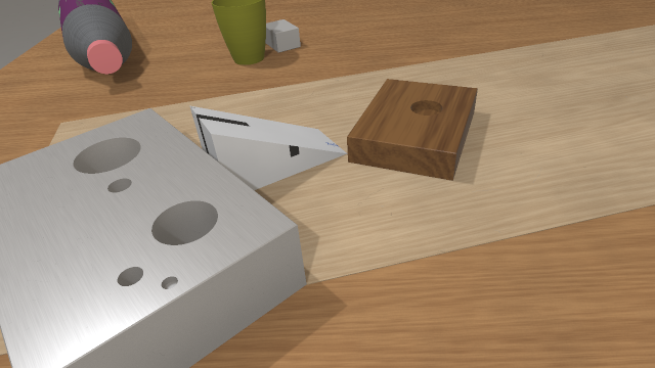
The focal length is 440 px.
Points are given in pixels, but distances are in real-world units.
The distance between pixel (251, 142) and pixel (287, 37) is 0.256 m.
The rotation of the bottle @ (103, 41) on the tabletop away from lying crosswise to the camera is 62 deg.
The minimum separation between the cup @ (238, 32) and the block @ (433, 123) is 0.162 m.
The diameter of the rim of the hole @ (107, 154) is 0.039 m.
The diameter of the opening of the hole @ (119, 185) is 0.013 m.
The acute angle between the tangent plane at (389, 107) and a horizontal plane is 0 deg.
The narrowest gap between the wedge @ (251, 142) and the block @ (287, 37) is 0.181 m.
